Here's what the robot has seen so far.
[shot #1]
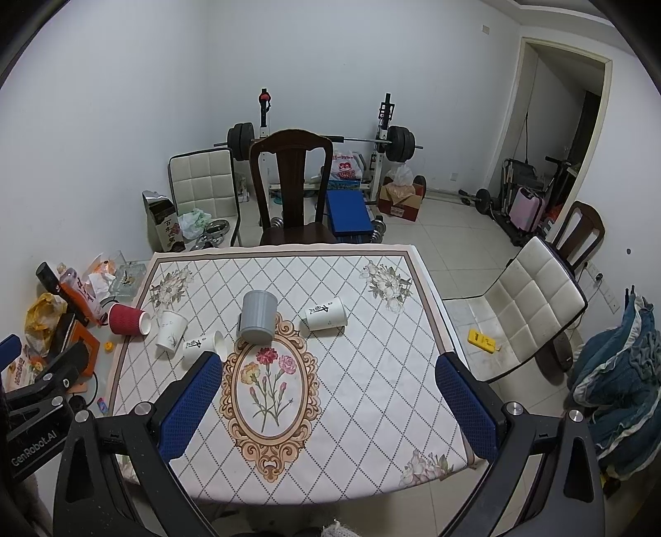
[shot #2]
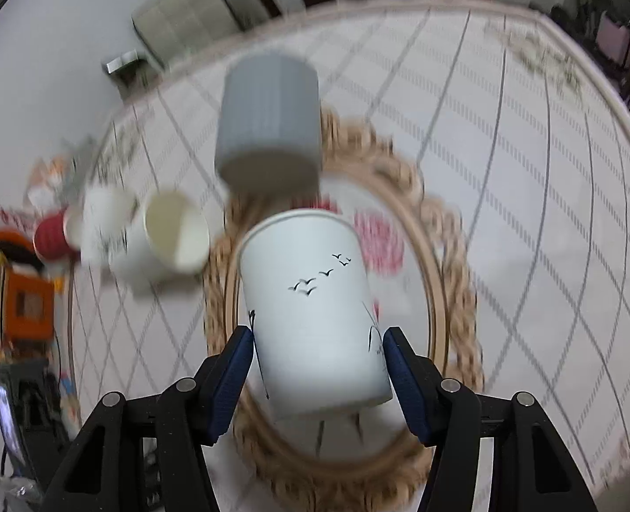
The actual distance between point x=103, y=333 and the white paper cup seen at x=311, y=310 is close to thirty-two centimetres.
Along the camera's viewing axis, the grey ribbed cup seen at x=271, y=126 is sixteen centimetres out.
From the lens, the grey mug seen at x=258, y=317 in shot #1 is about fifty-three centimetres away.
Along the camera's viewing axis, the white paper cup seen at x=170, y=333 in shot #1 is fifty-one centimetres out.
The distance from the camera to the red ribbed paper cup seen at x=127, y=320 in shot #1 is fifty centimetres.
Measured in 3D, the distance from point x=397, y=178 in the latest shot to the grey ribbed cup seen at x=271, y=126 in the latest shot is ten centimetres.
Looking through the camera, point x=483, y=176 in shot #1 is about two hundred fifty centimetres away.
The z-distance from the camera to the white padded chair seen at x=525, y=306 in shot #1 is eighty-five centimetres.
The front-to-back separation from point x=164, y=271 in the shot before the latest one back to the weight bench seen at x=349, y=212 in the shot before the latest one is one hundred sixteen centimetres.
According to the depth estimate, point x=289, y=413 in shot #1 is forty-seven centimetres from the camera.
